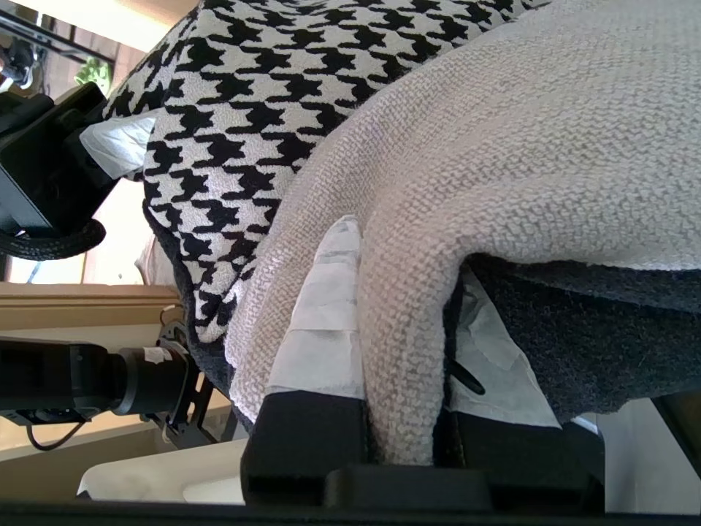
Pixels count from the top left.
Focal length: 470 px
i need the depth for the surface at x=150, y=82
In meters, please. No need to be exact. Use a full sentence. The camera sees the surface at x=150, y=82 at a depth of 0.21 m.
i need the depth for the surface at x=182, y=394
In meters, please. No need to be exact. Use a full sentence. The camera sees the surface at x=182, y=394 at a depth of 0.66 m.
i need the depth for the surface at x=112, y=142
In meters, please. No need to be exact. Use a full sentence. The camera sees the surface at x=112, y=142 at a depth of 0.22 m.
i need the depth for the surface at x=180, y=52
In meters, please. No need to be exact. Use a full sentence. The camera sees the surface at x=180, y=52 at a depth of 0.20 m.
i need the depth for the surface at x=301, y=133
In meters, please. No need to be exact. Use a full sentence. The camera sees the surface at x=301, y=133 at a depth of 0.19 m.
